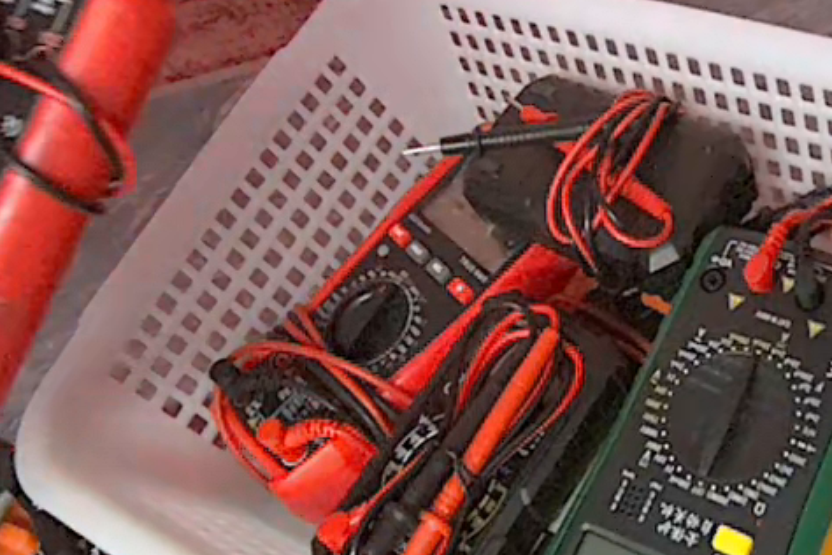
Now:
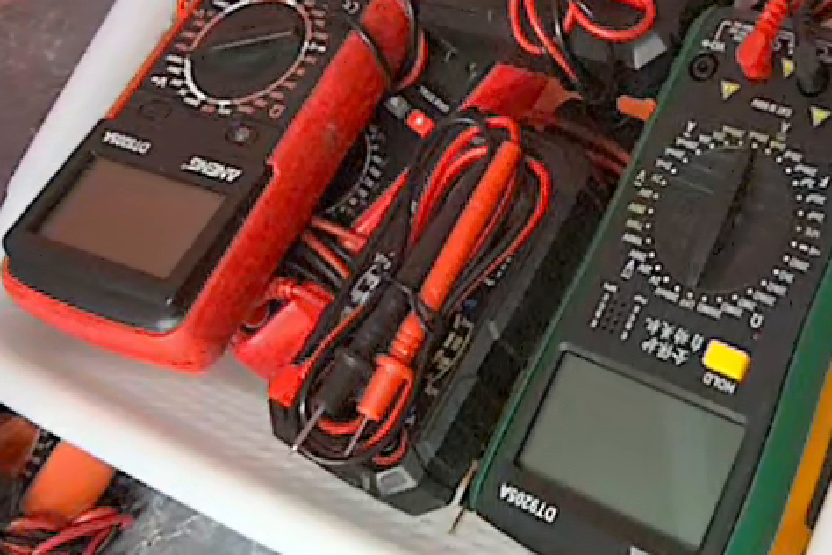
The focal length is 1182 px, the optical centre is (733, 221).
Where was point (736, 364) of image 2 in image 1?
[741, 547]
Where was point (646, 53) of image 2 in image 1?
[662, 260]
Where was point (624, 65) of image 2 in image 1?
[640, 266]
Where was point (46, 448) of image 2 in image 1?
out of view
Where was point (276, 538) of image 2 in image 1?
out of view
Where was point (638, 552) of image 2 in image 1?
out of view
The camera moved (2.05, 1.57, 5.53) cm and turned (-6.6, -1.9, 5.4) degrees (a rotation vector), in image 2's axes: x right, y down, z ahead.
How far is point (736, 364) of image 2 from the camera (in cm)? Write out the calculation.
In image 1: (741, 547)
Lens distortion: small, but non-square pixels can throw off triangulation
Estimated depth ≈ 33.5 cm
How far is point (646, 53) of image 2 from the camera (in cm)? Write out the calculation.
In image 1: (662, 260)
Lens distortion: small, but non-square pixels can throw off triangulation
Estimated depth ≈ 39.2 cm
